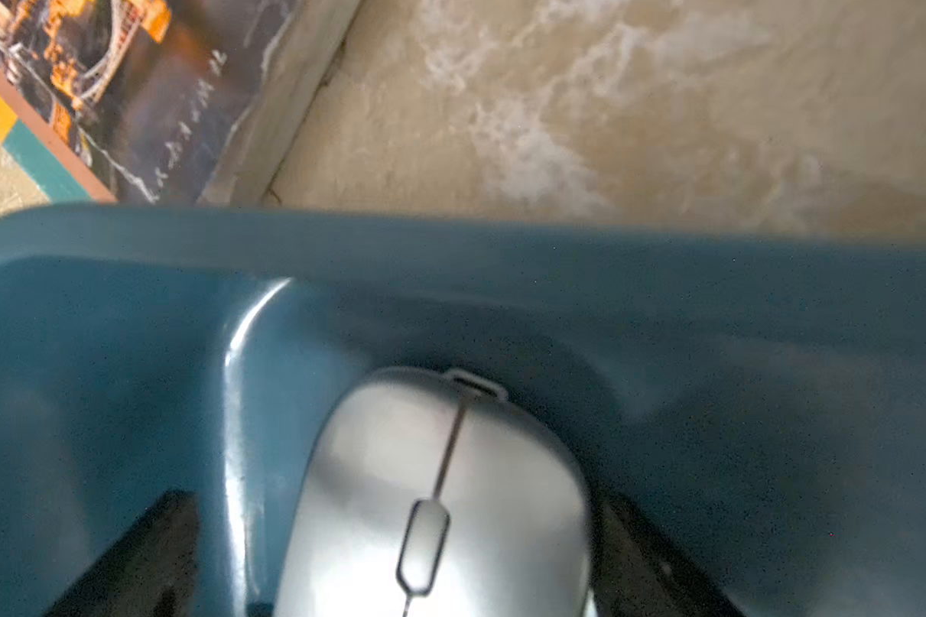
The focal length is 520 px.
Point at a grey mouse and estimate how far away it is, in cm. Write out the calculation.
Location: (434, 579)
Edge pixels: (291, 532), (590, 532)
Size in the image = 590 − 291 = 299 px
Actual size ≈ 5.7 cm
Depth = focal length × actual size ÷ size in the image = 520 × 5.7 ÷ 299 = 9.9 cm
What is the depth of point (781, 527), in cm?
8.9
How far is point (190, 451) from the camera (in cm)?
13.6
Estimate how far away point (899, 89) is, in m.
0.078
